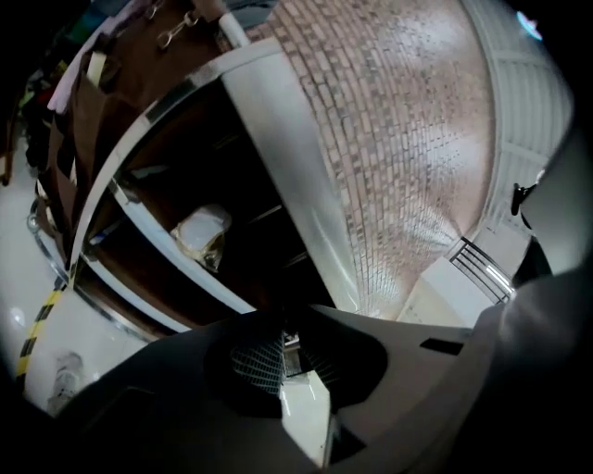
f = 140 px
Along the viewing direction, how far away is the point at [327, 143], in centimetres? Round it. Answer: 17 cm
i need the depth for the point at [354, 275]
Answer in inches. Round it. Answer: 13 in
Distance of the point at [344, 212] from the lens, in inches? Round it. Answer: 9 in
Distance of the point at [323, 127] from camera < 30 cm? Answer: yes
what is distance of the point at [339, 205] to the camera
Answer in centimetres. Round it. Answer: 22 cm
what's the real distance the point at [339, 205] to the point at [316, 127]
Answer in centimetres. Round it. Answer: 12 cm
